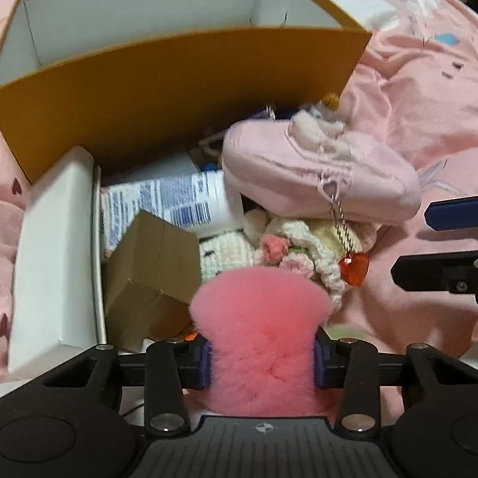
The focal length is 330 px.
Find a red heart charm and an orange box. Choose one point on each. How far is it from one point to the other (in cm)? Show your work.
Red heart charm: pixel (355, 264), depth ≈ 17.8 cm
Orange box: pixel (125, 61), depth ≈ 16.4 cm
Offset in the image plane ≈ 18.5 cm
Depth offset = 17.8 - 16.4 = 1.4 cm
Total distance = √(offset in the image plane² + depth offset²) = √(18.5² + 1.4²) = 18.6 cm
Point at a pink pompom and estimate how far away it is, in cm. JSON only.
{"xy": [261, 317], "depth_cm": 12.2}
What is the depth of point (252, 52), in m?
0.200
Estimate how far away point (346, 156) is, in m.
0.181
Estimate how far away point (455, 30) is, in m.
0.363
